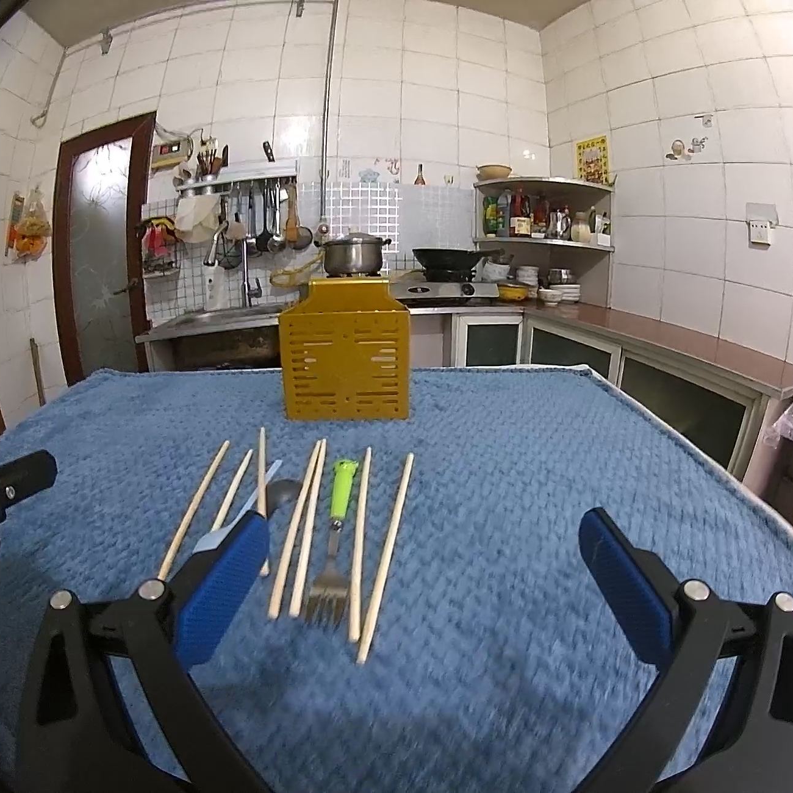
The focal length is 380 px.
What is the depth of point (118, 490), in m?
0.27
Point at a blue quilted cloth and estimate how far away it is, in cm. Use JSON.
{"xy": [543, 458], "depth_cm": 36.9}
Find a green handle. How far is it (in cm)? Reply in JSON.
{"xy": [340, 495], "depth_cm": 29.2}
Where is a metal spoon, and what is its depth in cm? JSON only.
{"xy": [283, 491], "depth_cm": 30.1}
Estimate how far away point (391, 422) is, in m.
0.45
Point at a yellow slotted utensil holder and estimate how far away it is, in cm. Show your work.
Pixel: (344, 365)
Edge pixels: (280, 349), (409, 347)
Size in pixels = √((409 − 280)² + (349 − 347)²) = 129 px
Actual size ≈ 14.9 cm
Depth = focal length × actual size ÷ size in pixels = 380 × 14.9 ÷ 129 = 43.9 cm
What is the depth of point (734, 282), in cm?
102.1
